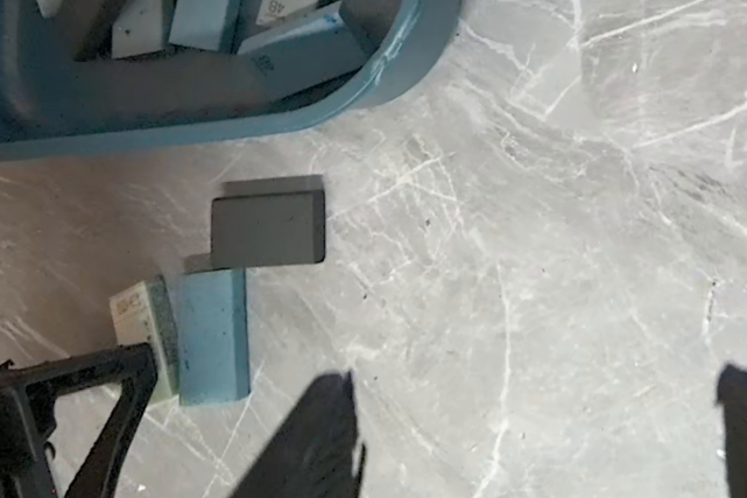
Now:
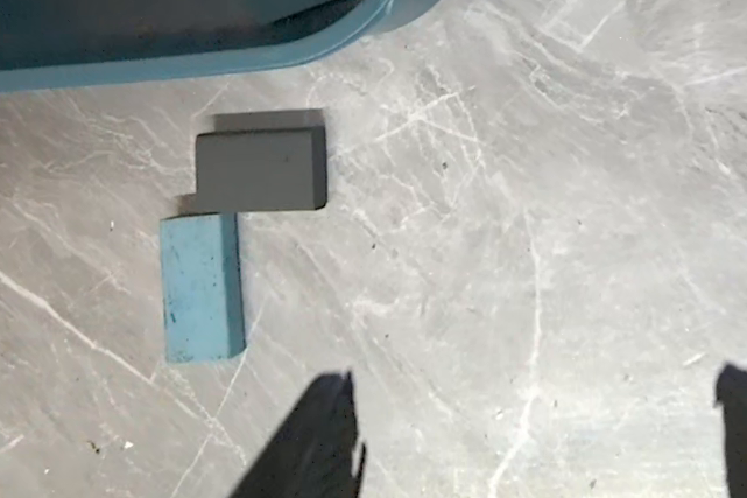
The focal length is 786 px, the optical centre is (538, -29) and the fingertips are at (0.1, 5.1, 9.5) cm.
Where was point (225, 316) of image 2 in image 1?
[233, 362]
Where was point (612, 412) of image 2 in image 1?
[572, 442]
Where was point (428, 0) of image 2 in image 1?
[414, 77]
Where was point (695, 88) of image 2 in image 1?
[640, 149]
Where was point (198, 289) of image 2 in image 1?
[209, 339]
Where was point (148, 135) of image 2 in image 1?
[169, 201]
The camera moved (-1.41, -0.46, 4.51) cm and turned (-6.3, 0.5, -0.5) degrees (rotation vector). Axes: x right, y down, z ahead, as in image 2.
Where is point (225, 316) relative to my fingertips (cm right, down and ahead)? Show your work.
In image 1: (233, 362)
Lens distortion: small, but non-square pixels can throw off triangulation
Estimated depth: about 25.8 cm
Right of the camera: about -10.3 cm
Down from the camera: about 10.6 cm
From the fingertips = (right, down, depth) - fingertips = (-10.3, 10.6, 25.8) - (0.1, 5.1, 9.5) = (-10.4, 5.5, 16.3) cm
Between the fingers? no
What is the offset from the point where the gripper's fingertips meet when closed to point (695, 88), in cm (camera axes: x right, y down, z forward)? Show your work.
In image 1: (640, 149)
Lens distortion: small
Corrected for the turn = (640, 149) rotated by (6.3, -0.5, 0.5) degrees = (630, 61)
Disparity in x = 630 - 695 = -65 px
Pixels from centre = 630 - 538 = 92 px
Depth = (focal length * move right - pixels from centre * move ahead) / disparity = (786 * (-1.41) - 92 * 4.51) / (-65) = (-1108.26 - 414.92) / (-65) = -1523.18 / (-65) = 23.4 cm
Right of the camera: about 4.7 cm
Down from the camera: about 3.2 cm
From the fingertips = (right, down, depth) - fingertips = (4.7, 3.2, 23.4) - (0.1, 5.1, 9.5) = (4.6, -1.9, 13.9) cm
Between the fingers? no
